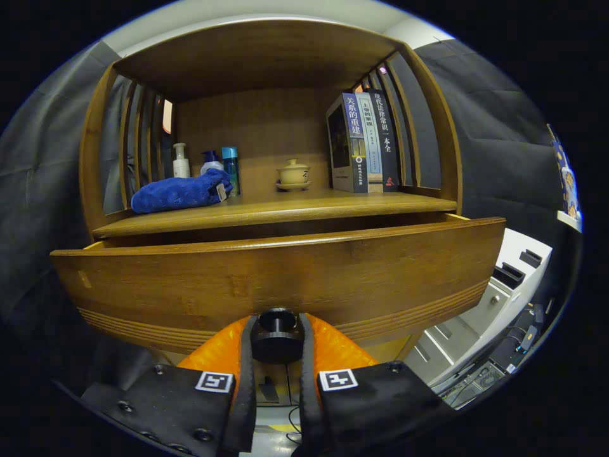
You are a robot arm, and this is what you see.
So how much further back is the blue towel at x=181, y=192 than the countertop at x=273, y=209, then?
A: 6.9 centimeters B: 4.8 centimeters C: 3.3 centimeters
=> A: 6.9 centimeters
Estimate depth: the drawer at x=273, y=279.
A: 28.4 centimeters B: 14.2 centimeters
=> B: 14.2 centimeters
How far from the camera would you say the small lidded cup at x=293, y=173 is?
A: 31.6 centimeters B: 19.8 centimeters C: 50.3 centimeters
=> C: 50.3 centimeters
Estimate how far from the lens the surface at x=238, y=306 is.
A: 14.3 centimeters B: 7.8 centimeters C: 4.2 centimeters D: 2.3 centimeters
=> A: 14.3 centimeters
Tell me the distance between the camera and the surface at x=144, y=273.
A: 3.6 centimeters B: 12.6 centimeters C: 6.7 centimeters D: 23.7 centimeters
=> B: 12.6 centimeters
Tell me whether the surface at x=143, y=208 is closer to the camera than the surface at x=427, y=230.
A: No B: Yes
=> A: No
